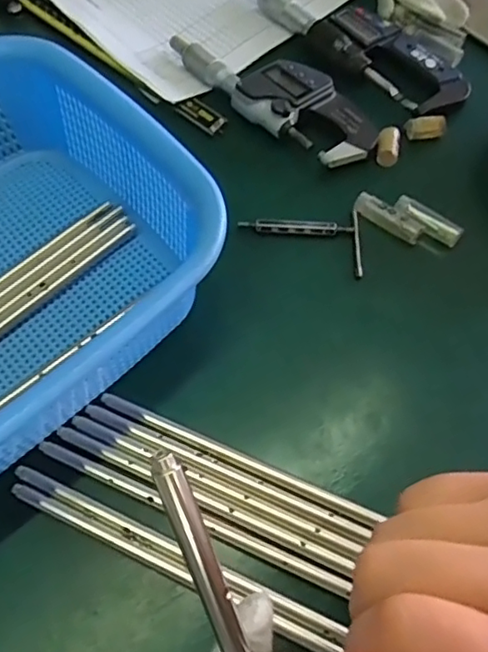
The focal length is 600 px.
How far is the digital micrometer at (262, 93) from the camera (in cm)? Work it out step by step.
Edge pixels: (175, 35), (375, 148)
Real size ≈ 15.6 cm
Size in the image = √((375 - 175)² + (148 - 35)²) = 230 px
Distance = focal length · real size / size in the image = 600 · 15.6 / 230 = 40.7 cm
